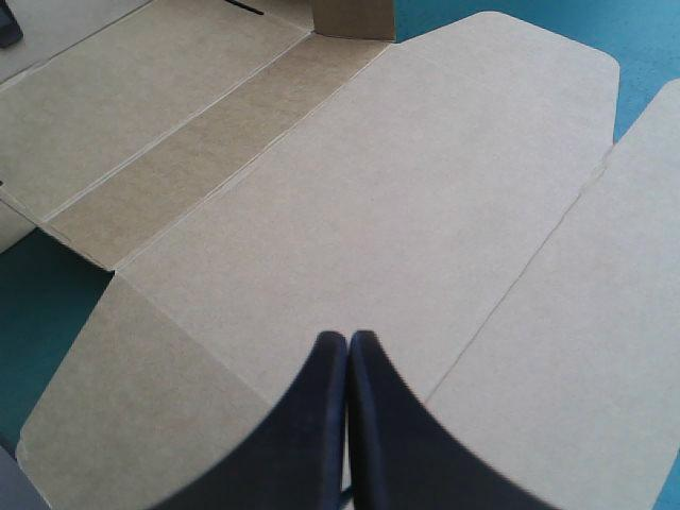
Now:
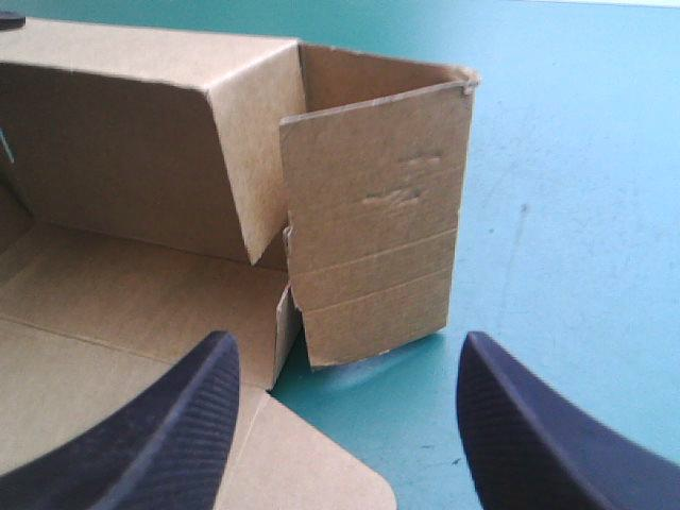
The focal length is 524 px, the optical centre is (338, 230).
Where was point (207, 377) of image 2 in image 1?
on the gripper
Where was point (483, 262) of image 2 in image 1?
out of view
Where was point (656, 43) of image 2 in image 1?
out of view
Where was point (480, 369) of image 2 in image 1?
on the gripper
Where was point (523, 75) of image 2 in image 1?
out of view
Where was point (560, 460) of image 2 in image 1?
on the gripper
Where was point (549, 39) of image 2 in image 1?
out of view
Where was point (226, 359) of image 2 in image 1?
on the gripper
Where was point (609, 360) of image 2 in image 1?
out of view
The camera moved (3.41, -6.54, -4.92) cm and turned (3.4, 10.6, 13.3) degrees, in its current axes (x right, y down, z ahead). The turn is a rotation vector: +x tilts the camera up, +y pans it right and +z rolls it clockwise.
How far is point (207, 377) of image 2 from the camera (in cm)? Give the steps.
Same point in image 1: it moves with the camera, so can't triangulate
Depth by eye ≈ 9.7 cm
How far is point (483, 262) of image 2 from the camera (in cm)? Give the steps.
Same point in image 1: out of view, so can't triangulate
Depth by eye ≈ 40.6 cm
